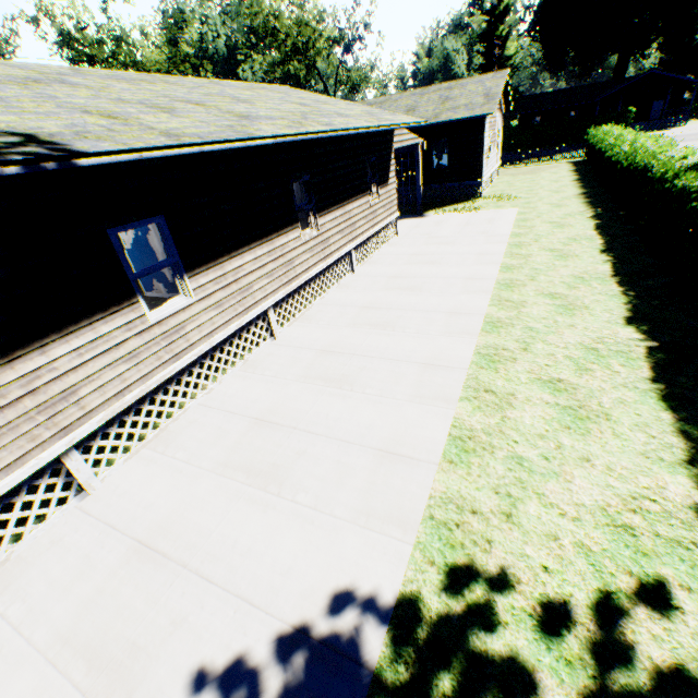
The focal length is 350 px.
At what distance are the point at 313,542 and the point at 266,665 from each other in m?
1.22

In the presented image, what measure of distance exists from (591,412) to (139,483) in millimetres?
7292

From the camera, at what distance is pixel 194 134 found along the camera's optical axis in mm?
5332

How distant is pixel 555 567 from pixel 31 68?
1316 cm

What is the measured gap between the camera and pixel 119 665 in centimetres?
352

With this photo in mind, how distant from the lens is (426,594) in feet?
12.1

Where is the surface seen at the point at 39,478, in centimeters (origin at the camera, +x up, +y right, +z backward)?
(-183, -438, -495)

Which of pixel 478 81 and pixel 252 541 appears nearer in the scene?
pixel 252 541

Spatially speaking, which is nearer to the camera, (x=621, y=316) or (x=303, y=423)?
(x=303, y=423)

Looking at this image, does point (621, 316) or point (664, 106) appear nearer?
point (621, 316)

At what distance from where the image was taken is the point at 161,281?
33.0 ft

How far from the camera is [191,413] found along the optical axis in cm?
697

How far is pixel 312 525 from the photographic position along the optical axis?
4.54 metres

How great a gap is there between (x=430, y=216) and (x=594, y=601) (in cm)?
1915

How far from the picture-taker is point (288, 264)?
9.34 meters

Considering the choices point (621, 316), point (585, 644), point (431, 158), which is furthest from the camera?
point (431, 158)

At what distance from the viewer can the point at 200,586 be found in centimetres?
408

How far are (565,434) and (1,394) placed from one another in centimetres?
771

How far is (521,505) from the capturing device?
4383 mm

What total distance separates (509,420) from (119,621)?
5.76 meters

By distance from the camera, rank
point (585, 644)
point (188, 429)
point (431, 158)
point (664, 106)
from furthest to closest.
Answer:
point (664, 106), point (431, 158), point (188, 429), point (585, 644)

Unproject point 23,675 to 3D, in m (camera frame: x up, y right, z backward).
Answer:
(-3.34, -3.32, -3.56)

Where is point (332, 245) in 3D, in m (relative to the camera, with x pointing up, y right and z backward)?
(3.33, -0.55, -11.28)
